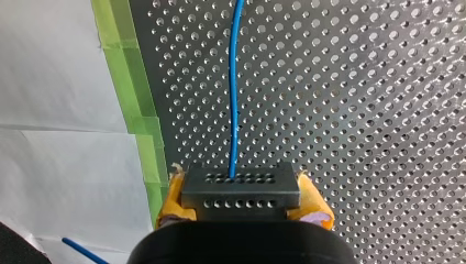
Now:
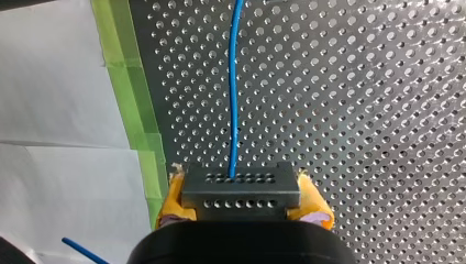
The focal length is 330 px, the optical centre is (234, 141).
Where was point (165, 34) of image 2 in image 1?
[162, 13]
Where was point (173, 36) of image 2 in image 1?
[170, 16]
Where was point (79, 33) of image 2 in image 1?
[74, 13]
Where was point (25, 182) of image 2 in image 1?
[23, 166]
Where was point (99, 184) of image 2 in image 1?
[97, 168]
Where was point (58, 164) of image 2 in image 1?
[55, 148]
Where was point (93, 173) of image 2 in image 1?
[91, 157]
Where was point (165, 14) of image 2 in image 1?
out of view
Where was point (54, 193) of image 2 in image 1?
[52, 177]
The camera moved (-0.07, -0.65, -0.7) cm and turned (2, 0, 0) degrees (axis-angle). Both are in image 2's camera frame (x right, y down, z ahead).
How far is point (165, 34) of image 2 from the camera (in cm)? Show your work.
In image 1: (162, 13)
Lens distortion: small
Corrected for the turn = (162, 13) rotated by (-2, 0, 0) degrees = (163, 26)
Shift in y = 26 - 34 = -8 px, too small to triangulate
Depth by eye ≈ 40.4 cm
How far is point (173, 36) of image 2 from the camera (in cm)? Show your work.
In image 1: (170, 16)
Lens distortion: small
Corrected for the turn = (170, 16) rotated by (-2, 0, 0) degrees = (171, 29)
Shift in y = 29 - 36 = -7 px, too small to triangulate
Depth by eye ≈ 40.4 cm
